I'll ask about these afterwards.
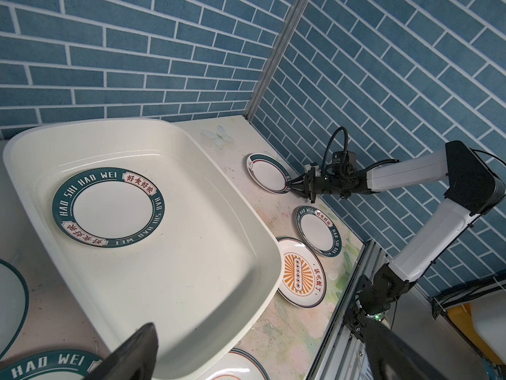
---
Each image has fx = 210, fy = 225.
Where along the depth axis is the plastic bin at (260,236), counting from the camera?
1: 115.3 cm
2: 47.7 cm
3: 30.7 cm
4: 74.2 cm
2: 47.7 cm
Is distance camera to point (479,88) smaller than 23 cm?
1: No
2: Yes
1: No
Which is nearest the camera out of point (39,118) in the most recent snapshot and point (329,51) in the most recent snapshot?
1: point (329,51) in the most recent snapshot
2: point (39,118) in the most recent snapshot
2: point (39,118) in the most recent snapshot
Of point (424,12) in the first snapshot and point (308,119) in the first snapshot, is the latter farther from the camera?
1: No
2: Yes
2: Yes
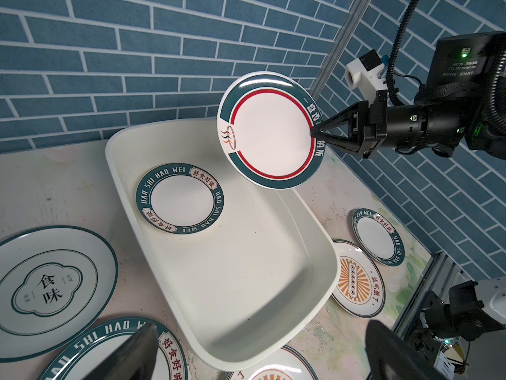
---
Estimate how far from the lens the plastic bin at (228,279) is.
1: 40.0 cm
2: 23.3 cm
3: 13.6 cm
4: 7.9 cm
1: 40.0 cm
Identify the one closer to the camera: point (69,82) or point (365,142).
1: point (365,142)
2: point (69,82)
1: point (365,142)
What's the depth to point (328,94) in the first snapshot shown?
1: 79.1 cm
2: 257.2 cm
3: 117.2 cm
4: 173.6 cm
1: 79.1 cm
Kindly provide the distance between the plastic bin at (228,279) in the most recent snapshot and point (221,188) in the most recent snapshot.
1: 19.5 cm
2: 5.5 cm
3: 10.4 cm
1: 19.5 cm
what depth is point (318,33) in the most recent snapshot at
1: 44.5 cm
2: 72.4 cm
2: 72.4 cm
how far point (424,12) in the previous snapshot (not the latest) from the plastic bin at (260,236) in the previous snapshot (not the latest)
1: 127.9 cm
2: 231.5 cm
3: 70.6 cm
3: 70.6 cm
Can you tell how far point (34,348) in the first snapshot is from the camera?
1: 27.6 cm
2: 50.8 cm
1: 27.6 cm
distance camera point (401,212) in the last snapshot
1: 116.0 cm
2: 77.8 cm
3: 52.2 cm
2: 77.8 cm
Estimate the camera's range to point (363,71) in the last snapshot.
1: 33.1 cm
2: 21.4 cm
1: 33.1 cm
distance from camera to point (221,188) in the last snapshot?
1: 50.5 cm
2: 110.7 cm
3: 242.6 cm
1: 50.5 cm
